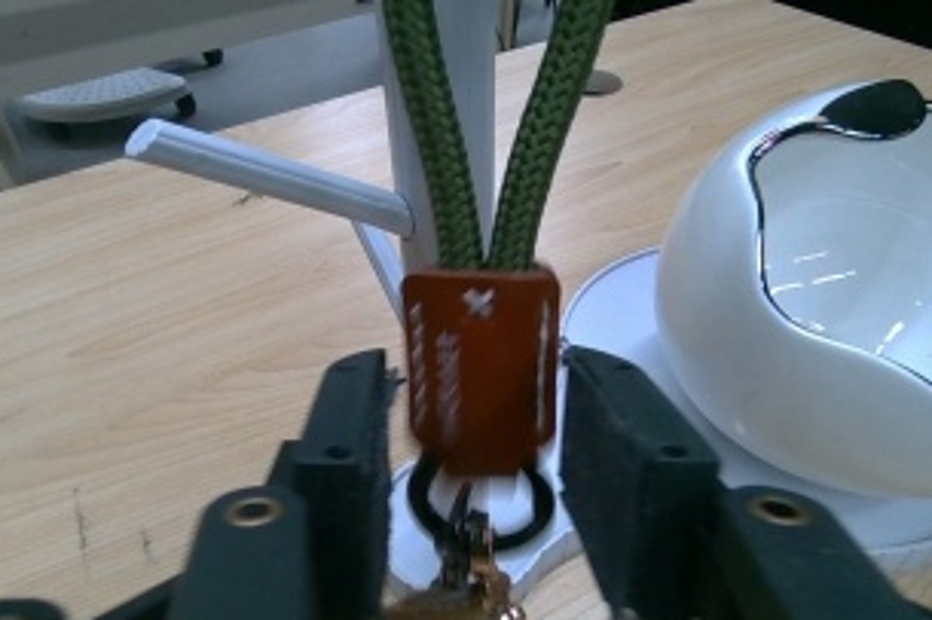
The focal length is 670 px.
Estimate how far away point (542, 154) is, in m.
0.10
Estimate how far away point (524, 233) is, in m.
0.10
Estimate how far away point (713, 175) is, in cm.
20.3
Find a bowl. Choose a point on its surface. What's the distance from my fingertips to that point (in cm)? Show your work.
Where the fingertips would meet: at (466, 410), depth ≈ 11.4 cm
Bowl: at (878, 291), depth ≈ 24.9 cm
Forward = object depth - fingertip depth = 24.9 - 11.4 = 13.5 cm
Right of the fingertips ≈ 16.8 cm
Down from the fingertips ≈ -3.6 cm
Straight-line distance = sqrt(forward^2 + right^2 + down^2) = sqrt(13.5^2 + 16.8^2 + (-3.6)^2) = 21.9 cm
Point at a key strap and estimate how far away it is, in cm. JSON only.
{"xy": [481, 368], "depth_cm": 9.6}
